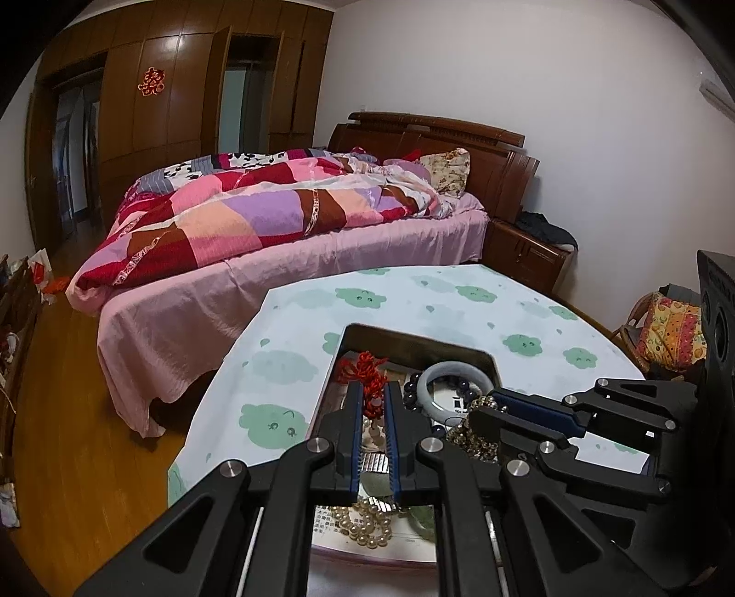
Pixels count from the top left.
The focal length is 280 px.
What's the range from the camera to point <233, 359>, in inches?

10.9 in

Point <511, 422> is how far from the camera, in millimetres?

117 mm

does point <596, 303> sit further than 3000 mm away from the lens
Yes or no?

no

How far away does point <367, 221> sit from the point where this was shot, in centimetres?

107.4 cm

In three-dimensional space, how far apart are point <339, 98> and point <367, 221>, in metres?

2.608 m

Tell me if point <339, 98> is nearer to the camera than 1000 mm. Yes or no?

no

